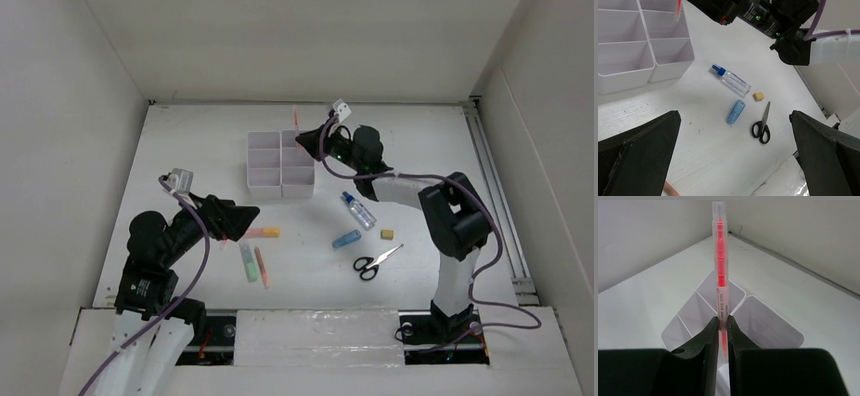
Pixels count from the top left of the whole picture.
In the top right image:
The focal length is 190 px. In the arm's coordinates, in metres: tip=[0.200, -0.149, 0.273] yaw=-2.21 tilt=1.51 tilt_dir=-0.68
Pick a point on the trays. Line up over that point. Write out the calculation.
Trays: at (617, 74)
Going straight down, the gripper lands at: (655, 173)
Gap right in the picture: about -0.111 m
Gap up in the picture: about 0.133 m
Picture right, in the arm's axes = (cos(yaw), sin(yaw)) = (cos(-2.21), sin(-2.21)) = (-0.597, -0.803)
Picture up, in the arm's axes = (-sin(yaw), cos(yaw)) = (0.803, -0.597)
Move = gap right * picture right + gap up * picture up = -0.111 * (-0.597, -0.803) + 0.133 * (0.803, -0.597) = (0.173, 0.010) m
Target = tip + move = (0.200, -0.149) + (0.173, 0.010) = (0.373, -0.139) m
Length of the move = sqrt(0.173^2 + 0.010^2) = 0.173 m
Lined up to begin with (within 0.02 m)? 0.173 >= 0.02, so no
